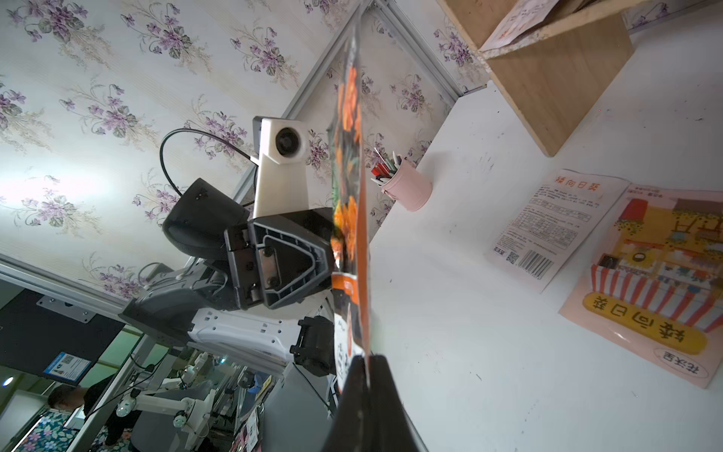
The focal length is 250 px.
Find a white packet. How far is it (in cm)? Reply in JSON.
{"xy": [548, 227], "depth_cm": 37.4}
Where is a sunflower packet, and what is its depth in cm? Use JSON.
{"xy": [657, 281], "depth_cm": 25.5}
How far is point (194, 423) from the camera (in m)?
1.05
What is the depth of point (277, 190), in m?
0.20
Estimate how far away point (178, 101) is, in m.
0.62
